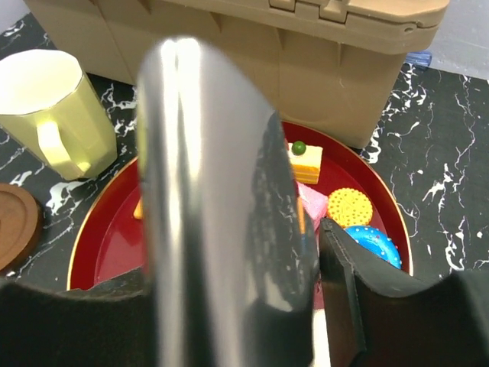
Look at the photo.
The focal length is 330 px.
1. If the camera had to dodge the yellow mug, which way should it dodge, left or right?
right
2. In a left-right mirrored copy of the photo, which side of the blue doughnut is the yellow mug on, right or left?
right
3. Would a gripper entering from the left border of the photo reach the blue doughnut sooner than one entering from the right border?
no
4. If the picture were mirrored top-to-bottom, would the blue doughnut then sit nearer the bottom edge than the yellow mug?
no
